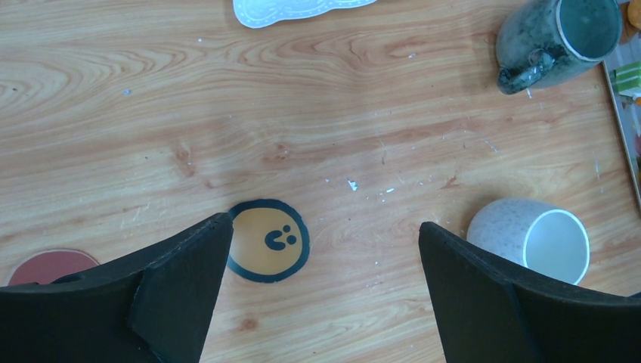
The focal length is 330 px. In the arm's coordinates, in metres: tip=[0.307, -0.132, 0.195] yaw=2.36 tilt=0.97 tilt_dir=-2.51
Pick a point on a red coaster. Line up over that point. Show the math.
Red coaster: pixel (54, 264)
Spot straight below the gripper: (286, 215)
Gap right in the image ≈ -0.202 m
Gap up in the image ≈ -0.044 m
Image right, in the arm's axes = (cos(yaw), sin(yaw)) = (cos(2.36), sin(2.36)) = (-0.710, 0.704)
Image up, in the arm's axes = (-sin(yaw), cos(yaw)) = (-0.704, -0.710)
Move = gap right · image right + gap up · image up = -0.202 · (-0.710, 0.704) + (-0.044) · (-0.704, -0.710) = (0.174, -0.111) m
Goal = tip + move = (0.307, -0.132) + (0.174, -0.111) = (0.481, -0.243) m
Length of the move = √(0.174² + (-0.111)²) = 0.206 m
Already lined up (within 0.02 m)? 0.206 ≥ 0.02, so no
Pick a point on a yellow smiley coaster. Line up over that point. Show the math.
Yellow smiley coaster: pixel (270, 241)
Spot straight below the gripper: (286, 215)
Gap right in the image ≈ -0.016 m
Gap up in the image ≈ -0.025 m
Image right, in the arm's axes = (cos(yaw), sin(yaw)) = (cos(2.36), sin(2.36)) = (-0.710, 0.704)
Image up, in the arm's axes = (-sin(yaw), cos(yaw)) = (-0.704, -0.710)
Move = gap right · image right + gap up · image up = -0.016 · (-0.710, 0.704) + (-0.025) · (-0.704, -0.710) = (0.029, 0.006) m
Goal = tip + move = (0.307, -0.132) + (0.029, 0.006) = (0.336, -0.126) m
Length of the move = √(0.029² + 0.006²) = 0.030 m
Already lined up (within 0.02 m)? 0.030 ≥ 0.02, so no
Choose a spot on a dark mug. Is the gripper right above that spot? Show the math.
Dark mug: pixel (559, 34)
Spot straight below the gripper: (286, 215)
Gap right in the image ≈ 0.241 m
Gap up in the image ≈ 0.174 m
Image right, in the arm's axes = (cos(yaw), sin(yaw)) = (cos(2.36), sin(2.36)) = (-0.710, 0.704)
Image up, in the arm's axes = (-sin(yaw), cos(yaw)) = (-0.704, -0.710)
Move = gap right · image right + gap up · image up = 0.241 · (-0.710, 0.704) + 0.174 · (-0.704, -0.710) = (-0.294, 0.046) m
Goal = tip + move = (0.307, -0.132) + (-0.294, 0.046) = (0.013, -0.086) m
Length of the move = √((-0.294)² + 0.046²) = 0.298 m
Lined up (within 0.02 m)? 0.298 ≥ 0.02, so no
